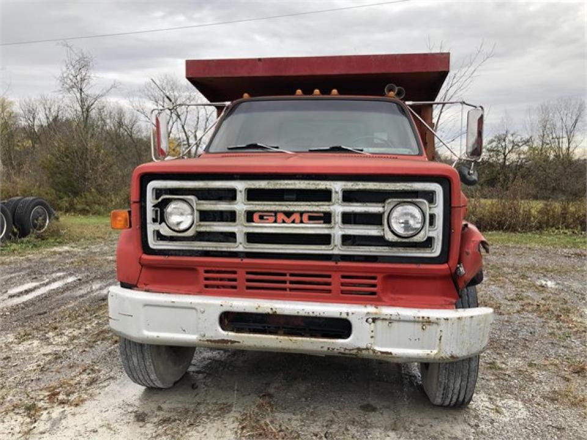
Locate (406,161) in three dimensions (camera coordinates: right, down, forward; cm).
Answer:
(73, -38, 296)

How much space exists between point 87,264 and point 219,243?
245 inches

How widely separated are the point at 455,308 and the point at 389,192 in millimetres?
754

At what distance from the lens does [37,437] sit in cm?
268

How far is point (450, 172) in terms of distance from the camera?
2531 millimetres

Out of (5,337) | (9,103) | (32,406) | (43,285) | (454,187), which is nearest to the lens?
(454,187)

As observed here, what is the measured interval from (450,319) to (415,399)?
1029mm

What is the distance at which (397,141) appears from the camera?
368cm

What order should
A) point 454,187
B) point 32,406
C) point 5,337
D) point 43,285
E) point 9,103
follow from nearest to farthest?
1. point 454,187
2. point 32,406
3. point 5,337
4. point 43,285
5. point 9,103

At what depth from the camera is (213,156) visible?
3611mm

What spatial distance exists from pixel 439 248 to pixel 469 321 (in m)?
0.42

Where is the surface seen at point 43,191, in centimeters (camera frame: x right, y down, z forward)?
(-975, -111, 1803)

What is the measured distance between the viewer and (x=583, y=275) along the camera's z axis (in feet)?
24.7

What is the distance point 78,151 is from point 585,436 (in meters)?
19.2

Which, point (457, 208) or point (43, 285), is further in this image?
point (43, 285)

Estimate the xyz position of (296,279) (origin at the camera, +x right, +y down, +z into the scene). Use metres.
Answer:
(0.02, 0.35, 2.68)

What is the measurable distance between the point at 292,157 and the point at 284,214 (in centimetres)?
52

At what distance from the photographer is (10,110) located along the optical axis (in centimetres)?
2911

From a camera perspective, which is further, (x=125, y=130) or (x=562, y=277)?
(x=125, y=130)

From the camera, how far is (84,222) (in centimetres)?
1491

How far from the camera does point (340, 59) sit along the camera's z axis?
4320 millimetres

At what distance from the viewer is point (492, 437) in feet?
9.00

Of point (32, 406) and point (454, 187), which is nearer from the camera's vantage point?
point (454, 187)
